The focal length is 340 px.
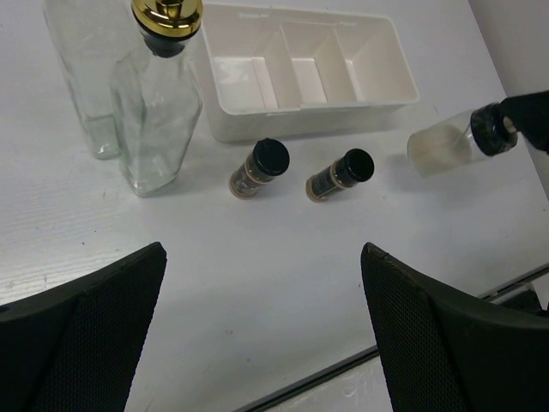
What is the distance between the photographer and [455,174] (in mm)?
601

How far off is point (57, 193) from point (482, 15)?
92.0cm

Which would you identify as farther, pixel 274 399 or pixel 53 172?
pixel 274 399

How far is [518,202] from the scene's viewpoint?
0.65 metres

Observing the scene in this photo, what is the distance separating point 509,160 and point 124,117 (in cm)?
72.5

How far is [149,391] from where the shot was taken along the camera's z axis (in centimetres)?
34.8

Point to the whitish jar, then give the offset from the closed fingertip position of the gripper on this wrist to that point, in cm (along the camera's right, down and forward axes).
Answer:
(439, 146), offset (20.7, -9.3, 25.7)

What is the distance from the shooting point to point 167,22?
16.3 centimetres

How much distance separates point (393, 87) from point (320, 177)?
19.6 centimetres

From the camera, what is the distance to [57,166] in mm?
365

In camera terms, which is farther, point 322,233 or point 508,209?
point 508,209

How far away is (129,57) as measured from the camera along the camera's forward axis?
0.20 meters

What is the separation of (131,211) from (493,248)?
23.46 inches

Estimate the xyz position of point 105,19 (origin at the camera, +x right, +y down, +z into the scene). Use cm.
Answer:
(-10.6, -11.9, 20.8)

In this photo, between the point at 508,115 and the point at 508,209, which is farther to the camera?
the point at 508,209

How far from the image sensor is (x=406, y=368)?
0.10 m

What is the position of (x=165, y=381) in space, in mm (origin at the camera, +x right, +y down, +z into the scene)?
(-116, 184, 356)

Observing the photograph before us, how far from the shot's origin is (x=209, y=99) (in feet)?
1.32
